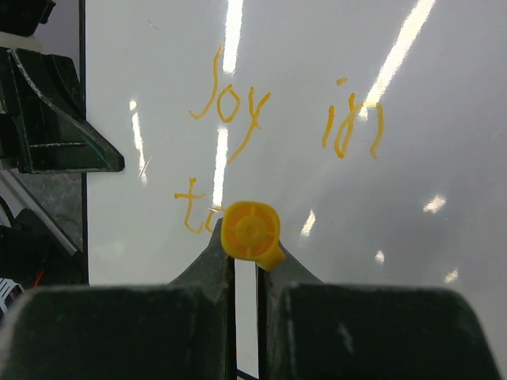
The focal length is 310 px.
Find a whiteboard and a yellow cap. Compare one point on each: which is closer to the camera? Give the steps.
Whiteboard: pixel (398, 203), depth ≈ 17.6 cm
Yellow cap: pixel (250, 225), depth ≈ 6.8 cm
Comparison: 6.8 < 17.6
Closer: yellow cap
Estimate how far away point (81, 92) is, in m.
0.256
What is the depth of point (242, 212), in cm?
6.8
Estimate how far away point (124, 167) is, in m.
0.255
